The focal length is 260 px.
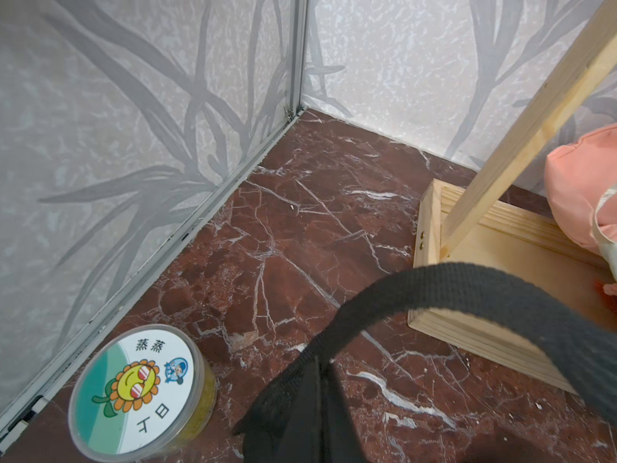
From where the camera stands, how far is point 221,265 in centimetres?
35.3

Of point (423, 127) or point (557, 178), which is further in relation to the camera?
point (423, 127)

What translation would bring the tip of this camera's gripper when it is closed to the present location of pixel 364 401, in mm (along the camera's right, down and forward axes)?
(56, 121, 183)

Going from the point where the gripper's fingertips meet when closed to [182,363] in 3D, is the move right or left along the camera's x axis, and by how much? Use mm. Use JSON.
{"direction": "left", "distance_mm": 102}

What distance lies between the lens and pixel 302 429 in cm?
6.5

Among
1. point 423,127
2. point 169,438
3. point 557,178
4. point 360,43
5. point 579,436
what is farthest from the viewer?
point 423,127

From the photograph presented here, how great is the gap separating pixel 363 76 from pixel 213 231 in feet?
1.451

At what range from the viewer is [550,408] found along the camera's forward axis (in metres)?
0.292

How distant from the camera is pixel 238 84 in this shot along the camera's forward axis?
0.451 meters

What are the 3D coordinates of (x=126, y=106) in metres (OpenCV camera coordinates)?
(-0.196, -0.127, 0.291)

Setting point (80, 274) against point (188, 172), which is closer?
point (80, 274)

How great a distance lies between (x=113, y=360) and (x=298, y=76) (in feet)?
1.905

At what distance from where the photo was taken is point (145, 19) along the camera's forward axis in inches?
10.91

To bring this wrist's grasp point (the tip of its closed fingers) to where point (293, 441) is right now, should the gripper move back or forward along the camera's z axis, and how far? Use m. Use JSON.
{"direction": "back", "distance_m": 0.033}

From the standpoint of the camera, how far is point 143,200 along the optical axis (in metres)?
0.355

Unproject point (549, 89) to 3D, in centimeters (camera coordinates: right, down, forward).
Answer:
(21.3, -11.7, 21.7)

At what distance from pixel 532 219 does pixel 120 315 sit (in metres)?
0.600

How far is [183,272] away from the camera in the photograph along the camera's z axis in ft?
1.117

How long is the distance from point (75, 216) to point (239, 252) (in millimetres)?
175

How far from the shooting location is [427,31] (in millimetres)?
464

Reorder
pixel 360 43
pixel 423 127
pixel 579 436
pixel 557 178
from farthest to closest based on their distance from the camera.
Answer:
pixel 423 127
pixel 360 43
pixel 557 178
pixel 579 436

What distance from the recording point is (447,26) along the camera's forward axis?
447mm

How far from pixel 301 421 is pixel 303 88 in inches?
26.24

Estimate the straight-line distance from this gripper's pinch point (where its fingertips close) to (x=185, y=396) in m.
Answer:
0.151

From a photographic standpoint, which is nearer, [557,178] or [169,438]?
[169,438]

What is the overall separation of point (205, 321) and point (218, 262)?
7.3 cm

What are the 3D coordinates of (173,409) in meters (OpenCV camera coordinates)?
(-0.095, 0.118, 0.190)
